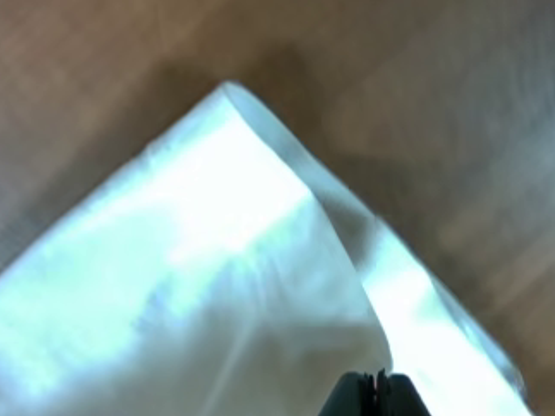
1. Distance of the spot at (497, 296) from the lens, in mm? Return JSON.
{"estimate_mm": 177}
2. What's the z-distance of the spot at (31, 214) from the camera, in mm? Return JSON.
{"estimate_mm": 157}
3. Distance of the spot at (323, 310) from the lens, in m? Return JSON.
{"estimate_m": 0.168}
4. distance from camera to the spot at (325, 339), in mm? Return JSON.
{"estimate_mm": 171}
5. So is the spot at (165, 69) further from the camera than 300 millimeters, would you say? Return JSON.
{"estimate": false}
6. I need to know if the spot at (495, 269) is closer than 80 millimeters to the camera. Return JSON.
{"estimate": false}
